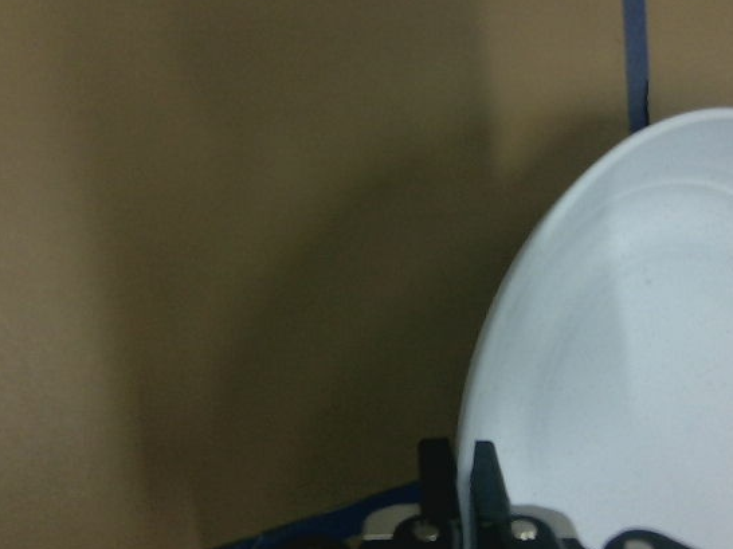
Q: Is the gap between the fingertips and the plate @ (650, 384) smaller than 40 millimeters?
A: no
